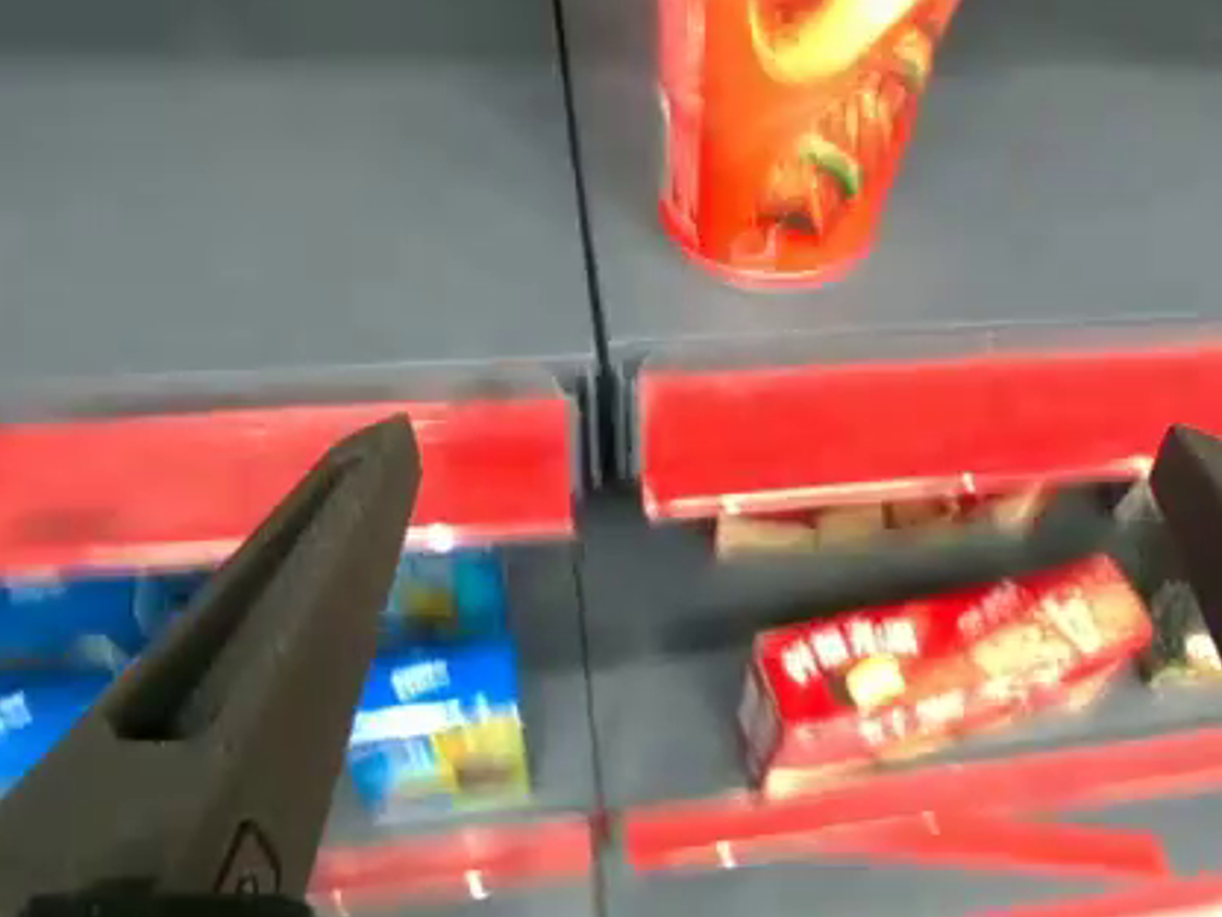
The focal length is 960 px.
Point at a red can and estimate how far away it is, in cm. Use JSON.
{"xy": [797, 45], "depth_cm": 22.7}
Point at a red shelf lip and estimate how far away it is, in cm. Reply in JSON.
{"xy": [130, 492], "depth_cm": 25.5}
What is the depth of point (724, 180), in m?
0.259
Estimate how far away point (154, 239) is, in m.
0.284
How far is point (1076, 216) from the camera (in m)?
0.314
